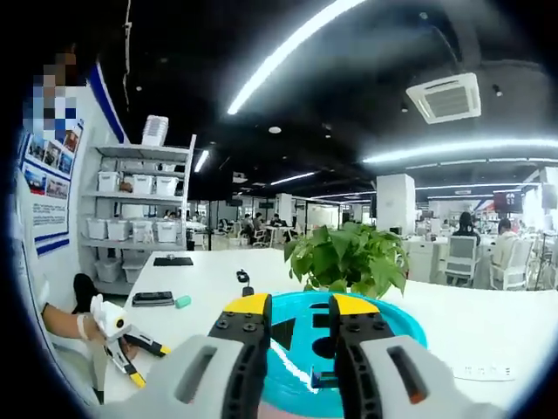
point (x=249, y=67) camera range: 162 cm
camera proximity point (x=385, y=298) vs point (x=266, y=133): point (x=385, y=298)
lens-to-point (x=159, y=282) distance: 62 cm
